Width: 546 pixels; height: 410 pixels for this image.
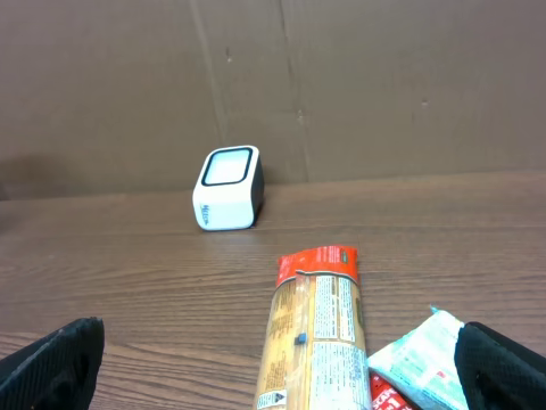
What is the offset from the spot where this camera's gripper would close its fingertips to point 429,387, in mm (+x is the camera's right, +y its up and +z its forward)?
(103, -88, 148)

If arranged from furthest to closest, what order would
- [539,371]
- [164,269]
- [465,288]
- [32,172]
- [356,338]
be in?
[32,172]
[164,269]
[465,288]
[356,338]
[539,371]

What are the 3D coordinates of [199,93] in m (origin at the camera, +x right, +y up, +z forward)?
(-0.127, 0.193, 0.644)

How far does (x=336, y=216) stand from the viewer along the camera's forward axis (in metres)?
0.522

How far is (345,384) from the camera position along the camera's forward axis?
24.7cm

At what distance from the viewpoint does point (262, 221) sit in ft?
1.817

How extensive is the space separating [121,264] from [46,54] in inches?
18.55

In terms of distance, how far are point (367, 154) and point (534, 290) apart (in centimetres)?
32.8

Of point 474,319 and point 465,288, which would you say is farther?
point 465,288

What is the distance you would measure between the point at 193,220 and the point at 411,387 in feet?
1.411

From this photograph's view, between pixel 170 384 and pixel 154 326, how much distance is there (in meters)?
0.083

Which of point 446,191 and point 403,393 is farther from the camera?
point 446,191

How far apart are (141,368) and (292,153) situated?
41.7 cm

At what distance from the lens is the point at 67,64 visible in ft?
2.300

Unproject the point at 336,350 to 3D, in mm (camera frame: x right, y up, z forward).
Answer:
(47, -107, 271)

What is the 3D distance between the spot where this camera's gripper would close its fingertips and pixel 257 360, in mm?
247

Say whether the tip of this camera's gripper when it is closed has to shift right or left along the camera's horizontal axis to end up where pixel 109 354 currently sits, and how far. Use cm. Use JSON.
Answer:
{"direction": "left", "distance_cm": 16.1}

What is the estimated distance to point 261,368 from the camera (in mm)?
287

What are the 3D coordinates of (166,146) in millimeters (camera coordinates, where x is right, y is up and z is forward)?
(-205, 113, 715)

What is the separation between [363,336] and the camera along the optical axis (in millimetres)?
297

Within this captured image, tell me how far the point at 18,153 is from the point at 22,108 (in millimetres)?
118

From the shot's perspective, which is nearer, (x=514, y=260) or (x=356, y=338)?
(x=356, y=338)

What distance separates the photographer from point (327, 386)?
9.66 inches

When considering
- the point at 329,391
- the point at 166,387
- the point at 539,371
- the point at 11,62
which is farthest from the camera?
the point at 11,62

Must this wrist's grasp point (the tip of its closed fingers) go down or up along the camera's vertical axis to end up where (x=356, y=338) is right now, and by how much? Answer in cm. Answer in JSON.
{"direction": "down", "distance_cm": 7.0}

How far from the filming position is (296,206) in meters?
0.577

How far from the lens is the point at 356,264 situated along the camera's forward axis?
38.1 centimetres
